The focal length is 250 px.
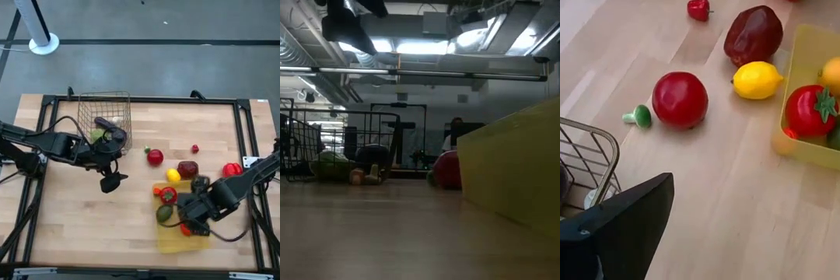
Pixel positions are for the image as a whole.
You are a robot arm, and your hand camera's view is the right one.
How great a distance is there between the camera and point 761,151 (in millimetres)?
334

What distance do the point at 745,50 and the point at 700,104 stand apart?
0.107 m

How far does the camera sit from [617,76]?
1.241ft

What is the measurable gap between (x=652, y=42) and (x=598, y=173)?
0.210m

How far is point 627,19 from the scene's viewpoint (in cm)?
41.9

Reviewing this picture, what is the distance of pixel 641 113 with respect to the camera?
32.9 centimetres

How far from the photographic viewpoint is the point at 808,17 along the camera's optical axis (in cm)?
43.6

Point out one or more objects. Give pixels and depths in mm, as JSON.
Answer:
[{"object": "strawberry", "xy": [810, 111], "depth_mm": 289}]

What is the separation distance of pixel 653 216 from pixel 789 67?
0.939 feet

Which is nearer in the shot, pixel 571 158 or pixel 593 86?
pixel 571 158

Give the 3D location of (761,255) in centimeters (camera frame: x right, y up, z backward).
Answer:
(7.2, -13.6, -28.6)

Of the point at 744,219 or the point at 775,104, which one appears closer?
the point at 744,219

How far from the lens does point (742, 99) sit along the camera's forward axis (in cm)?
36.6

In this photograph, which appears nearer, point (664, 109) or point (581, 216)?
point (581, 216)

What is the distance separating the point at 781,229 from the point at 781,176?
0.067m

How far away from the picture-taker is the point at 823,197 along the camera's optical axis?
0.309 m

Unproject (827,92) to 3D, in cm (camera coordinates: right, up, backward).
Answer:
(15.7, 6.0, -29.2)

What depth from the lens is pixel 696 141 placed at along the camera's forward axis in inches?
13.42
